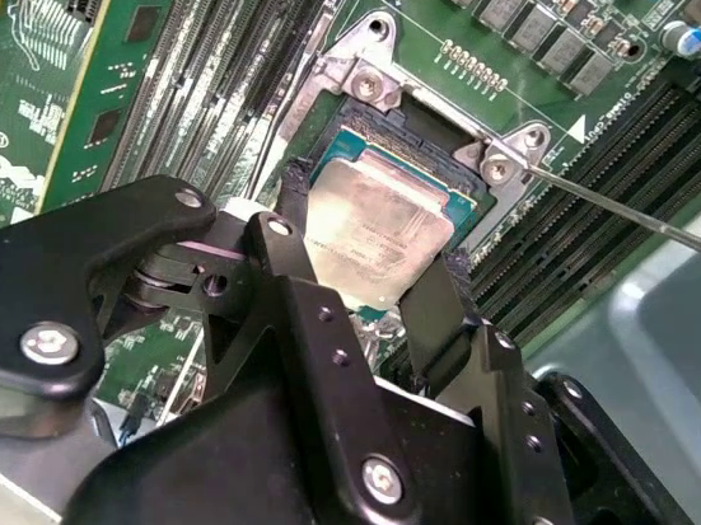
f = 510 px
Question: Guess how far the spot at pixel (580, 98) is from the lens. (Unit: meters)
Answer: 0.146 meters

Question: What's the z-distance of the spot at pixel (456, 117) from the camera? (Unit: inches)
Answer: 5.5 inches

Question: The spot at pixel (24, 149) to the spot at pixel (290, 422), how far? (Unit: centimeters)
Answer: 13.8 centimeters

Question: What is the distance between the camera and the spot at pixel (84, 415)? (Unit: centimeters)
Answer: 6.3 centimeters

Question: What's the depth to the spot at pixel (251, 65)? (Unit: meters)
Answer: 0.138 meters

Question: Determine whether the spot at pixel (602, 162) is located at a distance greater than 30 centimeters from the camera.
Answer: no

